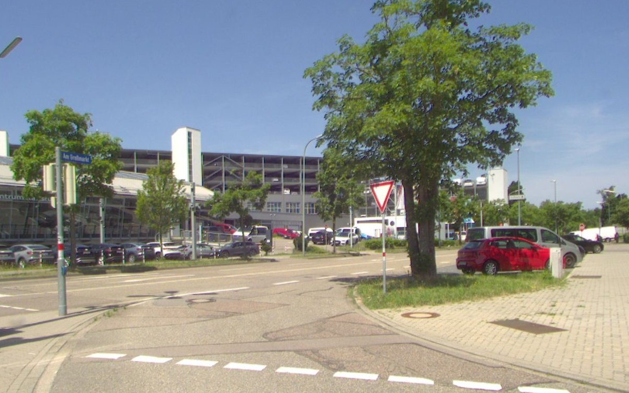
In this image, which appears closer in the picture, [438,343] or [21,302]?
[438,343]

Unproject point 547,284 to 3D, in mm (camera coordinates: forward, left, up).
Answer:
(15442, -6762, -2494)

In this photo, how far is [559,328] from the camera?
29.2 feet

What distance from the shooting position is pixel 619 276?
18204 mm

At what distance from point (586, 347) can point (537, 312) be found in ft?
10.5

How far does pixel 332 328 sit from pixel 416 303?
3.19 metres

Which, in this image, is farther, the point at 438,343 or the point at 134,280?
the point at 134,280

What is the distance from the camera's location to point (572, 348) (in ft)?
24.8

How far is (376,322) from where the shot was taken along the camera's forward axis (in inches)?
399

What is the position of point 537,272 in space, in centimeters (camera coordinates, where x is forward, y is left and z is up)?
(1847, -771, -258)

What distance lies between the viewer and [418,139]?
46.0 ft

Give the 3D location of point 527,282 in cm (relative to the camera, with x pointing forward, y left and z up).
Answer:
(1570, -630, -247)

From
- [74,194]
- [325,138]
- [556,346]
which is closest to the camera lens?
[556,346]

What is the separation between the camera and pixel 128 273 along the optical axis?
24264 mm

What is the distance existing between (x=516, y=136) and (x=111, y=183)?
19.4m

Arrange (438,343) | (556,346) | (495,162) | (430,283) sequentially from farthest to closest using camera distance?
(495,162) → (430,283) → (438,343) → (556,346)

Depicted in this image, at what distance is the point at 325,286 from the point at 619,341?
10486 mm

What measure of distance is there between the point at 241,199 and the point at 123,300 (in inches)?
807

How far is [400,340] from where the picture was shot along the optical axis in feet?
26.8

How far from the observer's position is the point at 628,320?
938cm

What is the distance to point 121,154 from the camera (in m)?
25.1

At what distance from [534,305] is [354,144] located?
887cm
